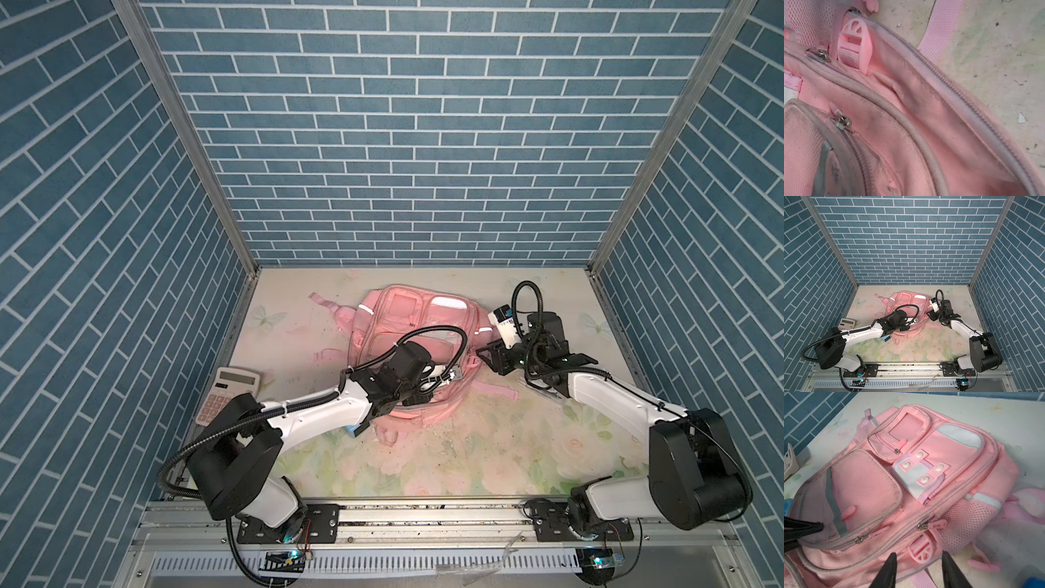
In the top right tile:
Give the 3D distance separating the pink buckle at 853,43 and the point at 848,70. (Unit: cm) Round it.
The distance is about 2 centimeters.
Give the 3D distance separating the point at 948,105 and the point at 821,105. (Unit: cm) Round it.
The distance is about 9 centimeters.
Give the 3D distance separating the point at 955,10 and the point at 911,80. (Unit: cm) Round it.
The distance is about 11 centimeters.
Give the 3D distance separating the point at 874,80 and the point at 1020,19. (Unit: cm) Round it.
The distance is about 12 centimeters.
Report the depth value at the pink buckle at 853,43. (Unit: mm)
Around 153 millimeters.
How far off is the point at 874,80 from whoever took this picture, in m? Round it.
Close to 0.16 meters.
